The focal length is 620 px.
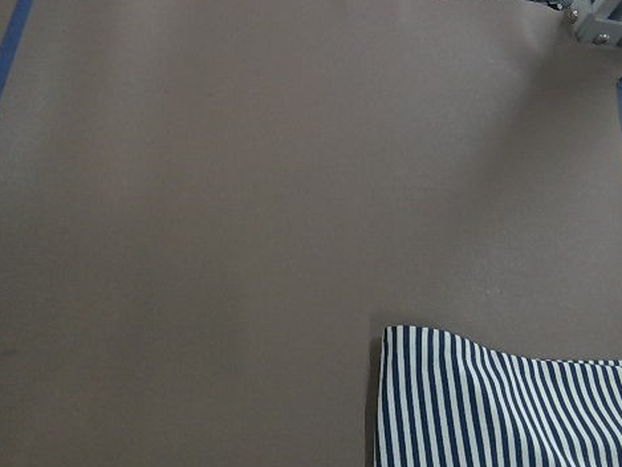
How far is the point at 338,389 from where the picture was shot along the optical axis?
12.28 inches

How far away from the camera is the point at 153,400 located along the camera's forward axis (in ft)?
0.980

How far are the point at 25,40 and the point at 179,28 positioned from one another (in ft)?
0.299

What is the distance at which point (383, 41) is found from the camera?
1.357ft

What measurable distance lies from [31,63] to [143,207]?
0.118 meters

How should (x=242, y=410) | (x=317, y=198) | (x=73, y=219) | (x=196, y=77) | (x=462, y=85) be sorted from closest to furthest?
(x=242, y=410) → (x=73, y=219) → (x=317, y=198) → (x=196, y=77) → (x=462, y=85)

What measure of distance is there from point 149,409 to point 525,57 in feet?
1.086

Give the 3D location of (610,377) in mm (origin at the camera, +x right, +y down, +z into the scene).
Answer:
(164, 79, 331)

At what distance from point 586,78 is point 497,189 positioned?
121 mm

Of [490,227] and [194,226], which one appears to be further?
[490,227]

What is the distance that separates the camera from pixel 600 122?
0.408 meters

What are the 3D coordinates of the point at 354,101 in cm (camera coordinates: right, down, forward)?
(2.8, -8.4, 38.9)

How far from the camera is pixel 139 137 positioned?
358 millimetres

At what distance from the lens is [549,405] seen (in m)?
0.319

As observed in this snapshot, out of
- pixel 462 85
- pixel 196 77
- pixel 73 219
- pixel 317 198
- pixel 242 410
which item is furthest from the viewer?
pixel 462 85

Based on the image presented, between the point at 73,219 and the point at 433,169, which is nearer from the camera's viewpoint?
the point at 73,219

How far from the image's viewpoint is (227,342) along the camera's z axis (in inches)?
12.40

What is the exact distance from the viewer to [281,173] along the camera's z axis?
361mm

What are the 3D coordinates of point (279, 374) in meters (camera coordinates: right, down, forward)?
(-0.016, 0.071, 0.311)

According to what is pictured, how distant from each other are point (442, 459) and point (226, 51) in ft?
0.890

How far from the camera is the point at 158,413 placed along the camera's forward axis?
0.973ft

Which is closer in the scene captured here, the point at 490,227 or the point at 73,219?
the point at 73,219

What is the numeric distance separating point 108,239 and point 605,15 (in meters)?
0.354
